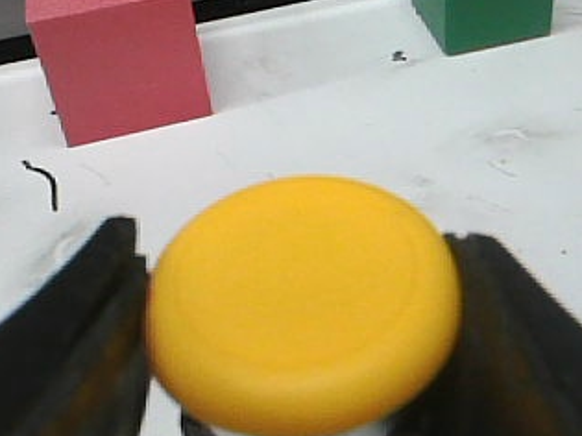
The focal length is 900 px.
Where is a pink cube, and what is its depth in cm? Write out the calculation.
Position in the image: (111, 24)
Endpoints: (37, 49), (190, 14)
Size in the image = √((190 - 37)² + (49 - 14)²) = 157 px
Physical size ≈ 5.7 cm
Distance = focal length × physical size / size in the image = 900 × 5.7 / 157 = 32.7 cm
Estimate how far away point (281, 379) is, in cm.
9.1
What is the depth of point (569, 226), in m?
0.30
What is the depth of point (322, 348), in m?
0.09
